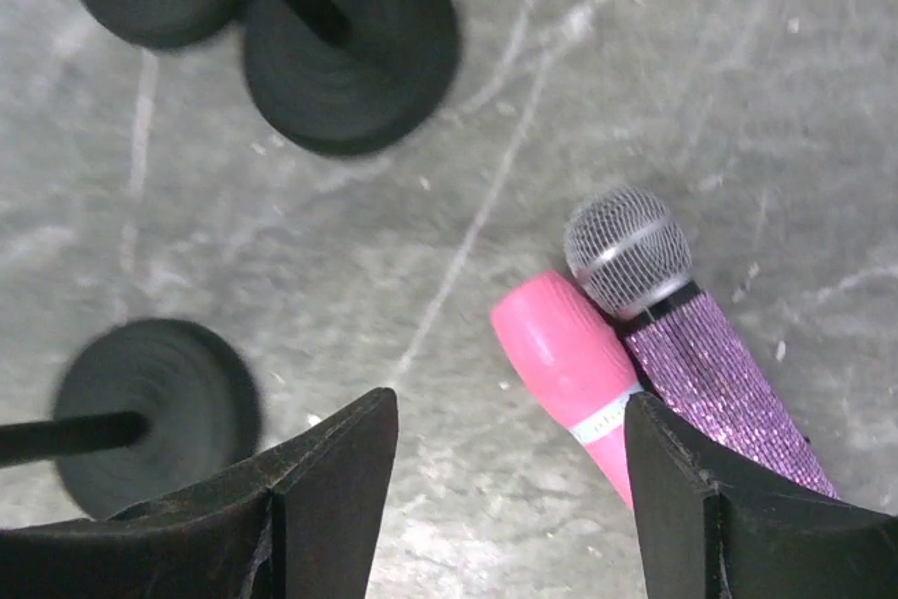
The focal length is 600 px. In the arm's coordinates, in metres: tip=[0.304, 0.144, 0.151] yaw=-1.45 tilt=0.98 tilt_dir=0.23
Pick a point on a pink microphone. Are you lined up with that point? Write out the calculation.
Pink microphone: pixel (573, 357)
Going straight down, the gripper lands at: (560, 396)
Gap right in the image ≈ 0.006 m
Gap up in the image ≈ 0.015 m
Image right, in the arm's axes = (cos(yaw), sin(yaw)) = (cos(-1.45), sin(-1.45)) = (0.121, -0.993)
Image up, in the arm's axes = (-sin(yaw), cos(yaw)) = (0.993, 0.121)
Move = gap right * image right + gap up * image up = 0.006 * (0.121, -0.993) + 0.015 * (0.993, 0.121) = (0.016, -0.004) m
New position = tip + move = (0.304, 0.144) + (0.016, -0.004) = (0.320, 0.140) m
Distance to move = sqrt(0.016^2 + (-0.004)^2) = 0.016 m
Lined up (within 0.02 m)? 0.016 < 0.02, so yes
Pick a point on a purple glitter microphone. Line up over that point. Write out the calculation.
Purple glitter microphone: pixel (717, 385)
Going straight down, the gripper lands at: (560, 396)
Gap right in the image ≈ 0.062 m
Gap up in the image ≈ 0.004 m
Image right, in the arm's axes = (cos(yaw), sin(yaw)) = (cos(-1.45), sin(-1.45)) = (0.121, -0.993)
Image up, in the arm's axes = (-sin(yaw), cos(yaw)) = (0.993, 0.121)
Move = gap right * image right + gap up * image up = 0.062 * (0.121, -0.993) + 0.004 * (0.993, 0.121) = (0.011, -0.061) m
New position = tip + move = (0.304, 0.144) + (0.011, -0.061) = (0.315, 0.083) m
Distance to move = sqrt(0.011^2 + (-0.061)^2) = 0.062 m
Already lined up (within 0.02 m)? 0.062 >= 0.02, so no
